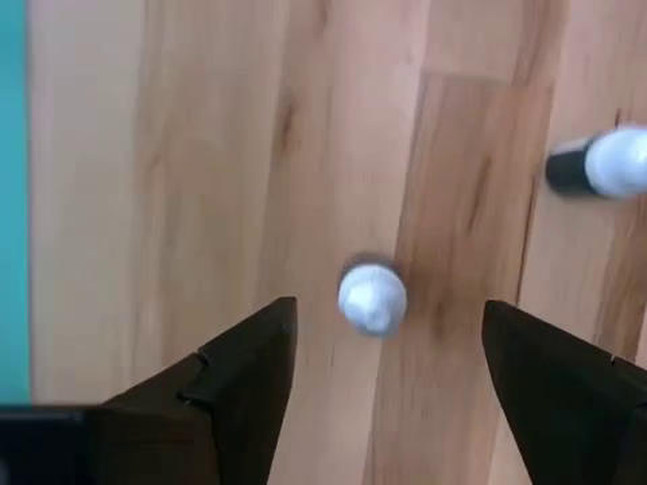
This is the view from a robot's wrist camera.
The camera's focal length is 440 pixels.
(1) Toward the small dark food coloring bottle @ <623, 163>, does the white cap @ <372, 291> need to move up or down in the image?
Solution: up
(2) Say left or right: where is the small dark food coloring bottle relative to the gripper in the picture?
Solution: right
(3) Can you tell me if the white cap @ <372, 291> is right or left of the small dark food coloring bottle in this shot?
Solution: left
